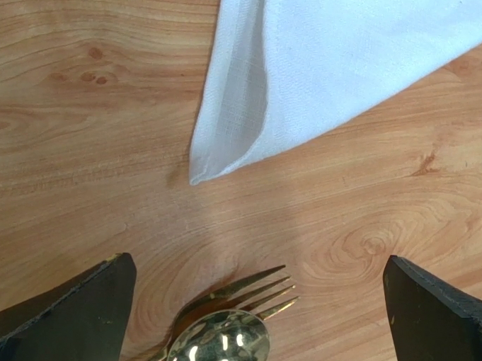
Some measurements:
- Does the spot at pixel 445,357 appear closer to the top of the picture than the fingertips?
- no
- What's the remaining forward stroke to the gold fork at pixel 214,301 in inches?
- 0.9 inches
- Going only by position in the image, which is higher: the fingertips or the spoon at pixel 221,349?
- the fingertips
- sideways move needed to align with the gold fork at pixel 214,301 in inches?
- 0.8 inches left
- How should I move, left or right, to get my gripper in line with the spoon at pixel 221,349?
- left
